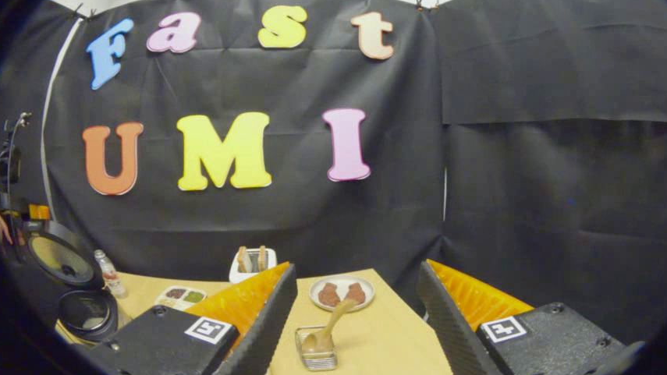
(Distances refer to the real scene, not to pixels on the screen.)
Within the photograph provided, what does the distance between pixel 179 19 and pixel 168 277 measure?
1236 mm

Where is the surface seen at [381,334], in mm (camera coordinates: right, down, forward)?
(109, 428, 526)

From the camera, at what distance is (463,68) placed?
88.1cm

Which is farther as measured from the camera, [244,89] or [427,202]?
[427,202]

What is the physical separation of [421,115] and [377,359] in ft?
3.380

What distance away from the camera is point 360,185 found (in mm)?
994

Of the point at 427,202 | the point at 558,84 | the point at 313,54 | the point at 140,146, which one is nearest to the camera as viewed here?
the point at 558,84

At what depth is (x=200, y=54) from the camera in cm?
76.8

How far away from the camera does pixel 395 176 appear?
1.028 meters

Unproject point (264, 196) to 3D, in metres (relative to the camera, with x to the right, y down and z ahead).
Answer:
(-0.256, 0.042, 0.912)

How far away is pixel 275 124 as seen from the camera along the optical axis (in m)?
0.908

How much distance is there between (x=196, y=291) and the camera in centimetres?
68.7

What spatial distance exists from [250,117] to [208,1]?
2.330 feet

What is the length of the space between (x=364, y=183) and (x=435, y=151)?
364 mm

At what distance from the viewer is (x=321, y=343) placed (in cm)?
43.5

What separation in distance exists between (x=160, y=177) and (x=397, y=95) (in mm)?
1048

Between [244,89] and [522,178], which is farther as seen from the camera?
[244,89]

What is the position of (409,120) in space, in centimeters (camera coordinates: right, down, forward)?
(32.5, -32.7, 101.0)

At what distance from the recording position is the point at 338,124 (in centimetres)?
94.7

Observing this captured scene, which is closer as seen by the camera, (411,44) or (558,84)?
(558,84)

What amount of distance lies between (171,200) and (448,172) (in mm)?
1168

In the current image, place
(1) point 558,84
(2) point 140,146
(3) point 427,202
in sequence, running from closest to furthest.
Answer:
(1) point 558,84 < (2) point 140,146 < (3) point 427,202

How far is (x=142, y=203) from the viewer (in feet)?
2.534
